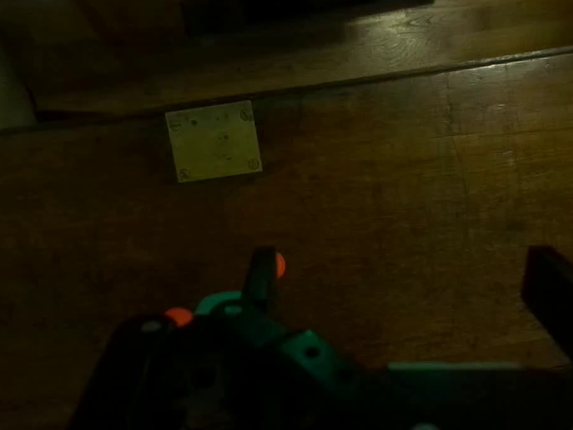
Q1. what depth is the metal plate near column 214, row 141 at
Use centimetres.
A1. 42.9 cm

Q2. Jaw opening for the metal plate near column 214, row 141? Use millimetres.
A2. 81 mm

